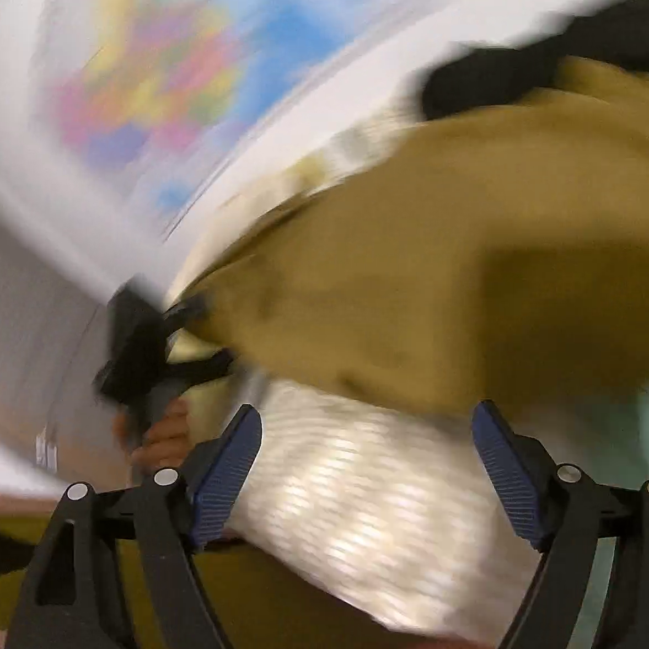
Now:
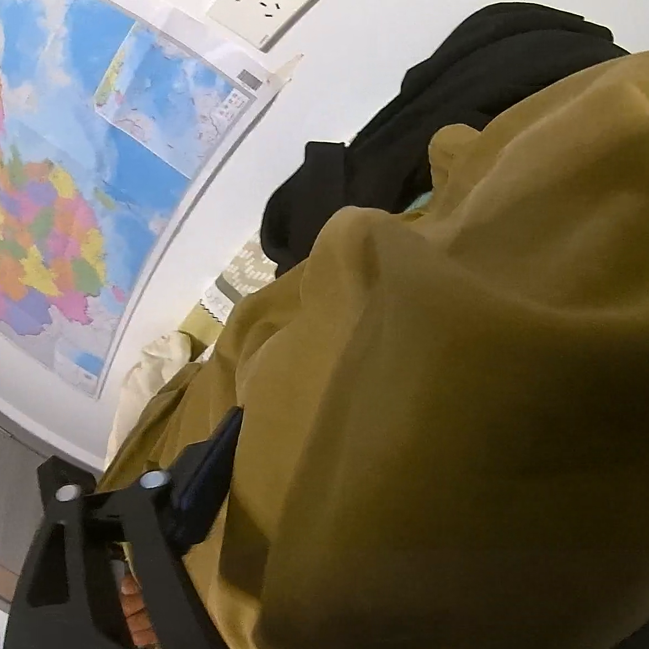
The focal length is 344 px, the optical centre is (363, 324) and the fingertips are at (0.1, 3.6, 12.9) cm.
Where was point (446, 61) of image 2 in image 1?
[600, 20]
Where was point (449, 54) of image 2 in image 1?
[604, 17]
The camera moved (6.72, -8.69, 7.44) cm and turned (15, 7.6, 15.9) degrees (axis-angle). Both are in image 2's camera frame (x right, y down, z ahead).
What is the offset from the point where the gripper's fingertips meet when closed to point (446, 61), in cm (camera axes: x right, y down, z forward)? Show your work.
Match in image 1: (600, 20)
Lens distortion: too large to triangulate
Depth by eye ≈ 19.6 cm
Right of the camera ≈ 6.2 cm
Down from the camera ≈ -19.7 cm
From the fingertips = (right, down, depth) − fingertips = (6.2, -19.7, 19.6) − (0.1, 3.6, 12.9) = (6.1, -23.3, 6.7) cm
Between the fingers? no
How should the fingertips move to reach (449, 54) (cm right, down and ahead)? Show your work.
Match in image 1: (604, 17)
Lens distortion: too large to triangulate
Depth by eye ≈ 19.4 cm
Right of the camera ≈ 6.5 cm
Down from the camera ≈ -20.4 cm
From the fingertips = (right, down, depth) − fingertips = (6.5, -20.4, 19.4) − (0.1, 3.6, 12.9) = (6.4, -24.0, 6.5) cm
Between the fingers? no
